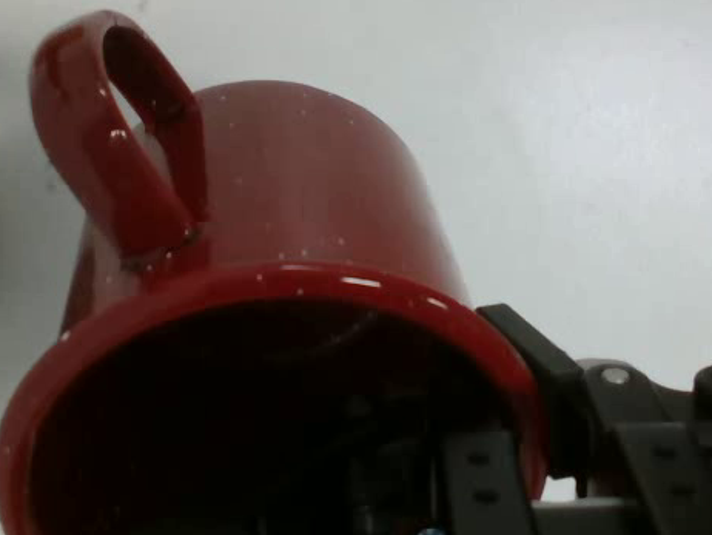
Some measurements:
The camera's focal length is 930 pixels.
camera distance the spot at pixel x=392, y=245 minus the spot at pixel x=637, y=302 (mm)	-179
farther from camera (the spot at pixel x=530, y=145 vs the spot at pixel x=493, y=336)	spot at pixel x=530, y=145
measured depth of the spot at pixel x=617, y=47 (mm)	309
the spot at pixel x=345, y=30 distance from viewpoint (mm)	301
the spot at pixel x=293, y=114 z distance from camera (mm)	184
